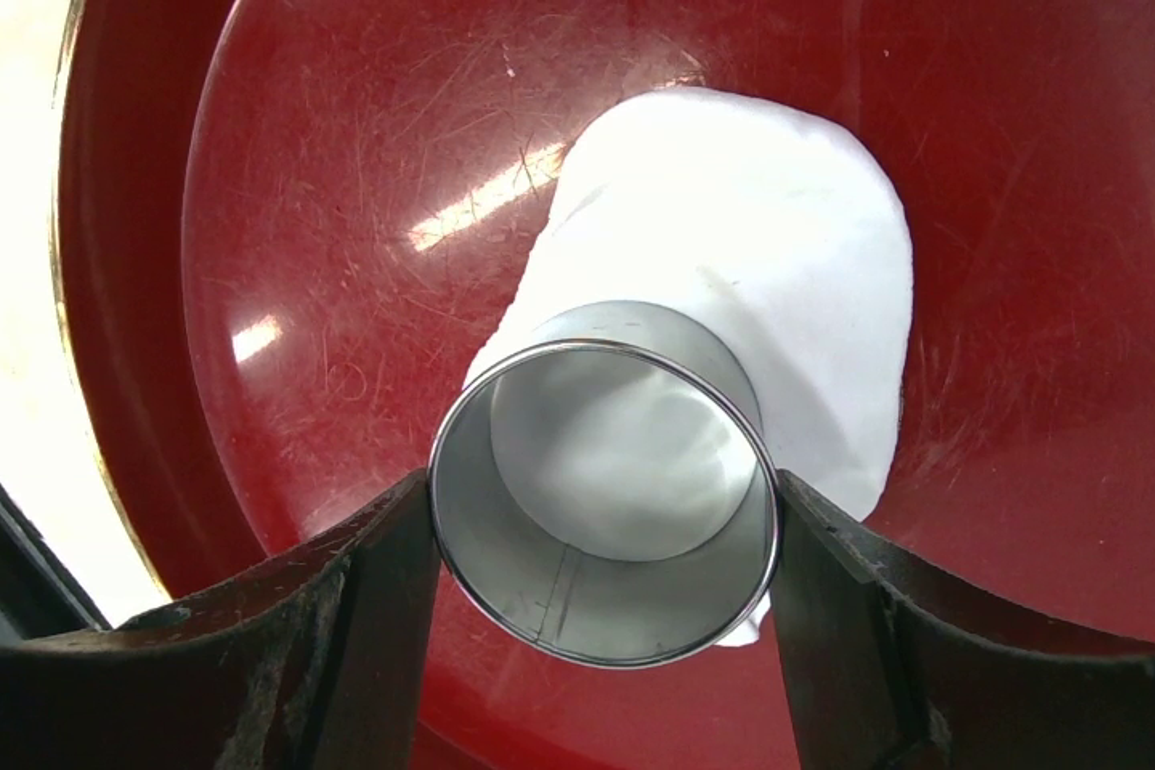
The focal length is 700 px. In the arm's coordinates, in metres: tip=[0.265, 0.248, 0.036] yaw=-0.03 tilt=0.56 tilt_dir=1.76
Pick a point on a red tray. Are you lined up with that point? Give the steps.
Red tray: at (1077, 127)
Spot straight below the gripper: (614, 466)
Error right in the picture ≈ 0.096 m
Error up in the picture ≈ 0.075 m
Picture right, in the arm's axes = (cos(yaw), sin(yaw)) = (cos(-0.03), sin(-0.03)) = (1.000, -0.030)
Picture up, in the arm's axes = (-sin(yaw), cos(yaw)) = (0.030, 1.000)
Move = error right * picture right + error up * picture up = 0.096 * (1.000, -0.030) + 0.075 * (0.030, 1.000) = (0.098, 0.072) m
New position = tip + move = (0.265, 0.248) + (0.098, 0.072) = (0.363, 0.320) m
Length of the move = sqrt(0.098^2 + 0.072^2) = 0.122 m
Lined up (within 0.02 m)? 0.122 >= 0.02, so no
